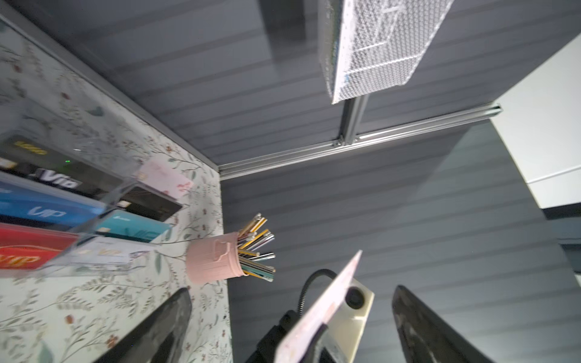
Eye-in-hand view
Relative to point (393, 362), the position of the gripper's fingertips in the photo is higher.
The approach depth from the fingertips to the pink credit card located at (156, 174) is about 17.9 cm.
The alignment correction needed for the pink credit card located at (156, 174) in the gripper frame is 17.0 cm left and 2.2 cm down.
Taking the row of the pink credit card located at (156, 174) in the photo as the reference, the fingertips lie below it.
